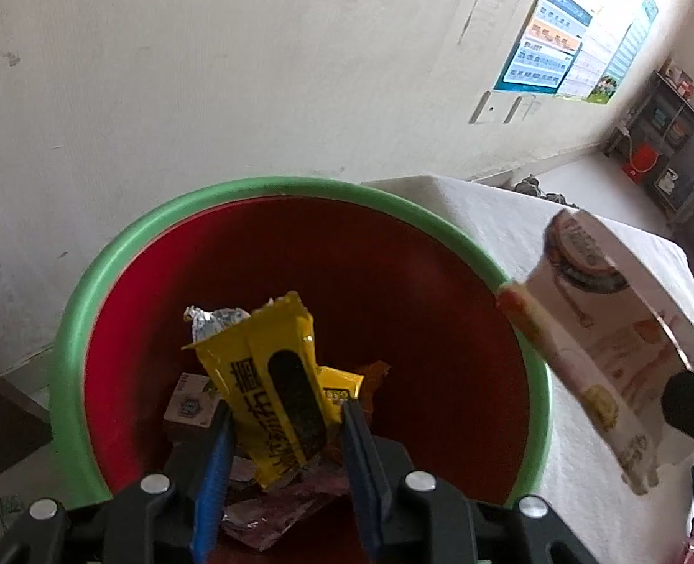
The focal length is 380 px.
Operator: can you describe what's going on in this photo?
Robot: a gripper is holding a yellow packet over a round bin that already has some wrappers and a small box in it. to the right there's a crumpled printed wrapper or bag above a white cloth-covered surface. behind it is a plain pale wall with some posters, and a shelf stands in the far corner.
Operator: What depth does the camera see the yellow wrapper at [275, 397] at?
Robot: around 9.8 cm
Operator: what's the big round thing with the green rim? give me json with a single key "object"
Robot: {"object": "bin"}
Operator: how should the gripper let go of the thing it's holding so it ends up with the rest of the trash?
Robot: keep it inside the rim, lower it a bit and then open the jaws gently.
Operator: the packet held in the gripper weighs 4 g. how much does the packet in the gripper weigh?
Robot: it weighs 4 g.
